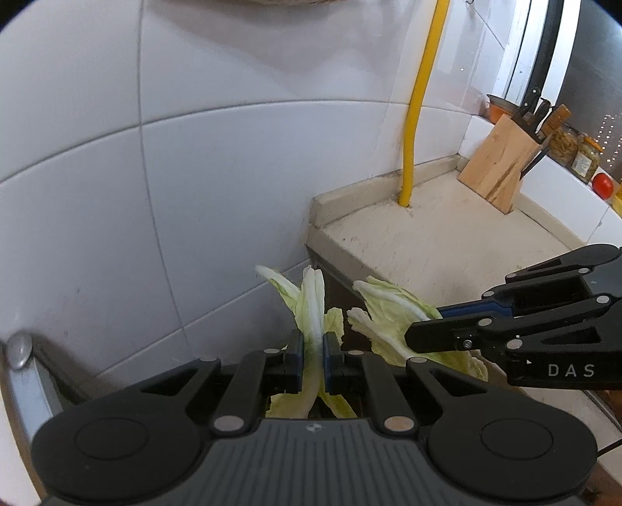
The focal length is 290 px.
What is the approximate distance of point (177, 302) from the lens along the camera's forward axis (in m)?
0.288

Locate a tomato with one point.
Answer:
(603, 185)

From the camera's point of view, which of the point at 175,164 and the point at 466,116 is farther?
the point at 466,116

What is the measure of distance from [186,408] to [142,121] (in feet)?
0.608

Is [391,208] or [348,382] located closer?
[348,382]

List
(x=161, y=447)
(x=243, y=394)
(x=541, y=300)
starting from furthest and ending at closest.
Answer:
(x=541, y=300), (x=243, y=394), (x=161, y=447)

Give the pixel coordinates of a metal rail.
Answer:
(23, 350)

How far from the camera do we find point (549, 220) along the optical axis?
21.88 inches

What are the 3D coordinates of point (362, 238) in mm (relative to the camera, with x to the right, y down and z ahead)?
(70, -38, 383)

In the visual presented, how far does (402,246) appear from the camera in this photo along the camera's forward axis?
38.8cm

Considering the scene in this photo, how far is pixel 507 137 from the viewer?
486mm

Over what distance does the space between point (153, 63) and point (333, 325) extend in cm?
20.0

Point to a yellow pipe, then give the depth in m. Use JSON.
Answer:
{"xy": [418, 101], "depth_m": 0.366}

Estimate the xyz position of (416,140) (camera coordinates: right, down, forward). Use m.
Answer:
(0.193, -0.230, 0.467)

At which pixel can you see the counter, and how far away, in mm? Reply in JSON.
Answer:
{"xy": [439, 241], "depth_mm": 416}

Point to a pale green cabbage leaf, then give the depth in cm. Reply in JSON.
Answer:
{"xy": [313, 300], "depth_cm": 15.3}

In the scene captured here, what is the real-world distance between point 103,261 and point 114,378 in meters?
0.169

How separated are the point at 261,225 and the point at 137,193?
15.0cm

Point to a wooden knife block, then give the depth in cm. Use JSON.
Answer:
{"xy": [500, 164], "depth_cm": 52.6}

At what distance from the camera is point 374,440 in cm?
5.2

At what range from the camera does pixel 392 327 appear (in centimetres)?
17.7

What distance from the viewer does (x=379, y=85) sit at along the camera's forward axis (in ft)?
0.992

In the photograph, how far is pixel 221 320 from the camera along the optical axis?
1.192ft
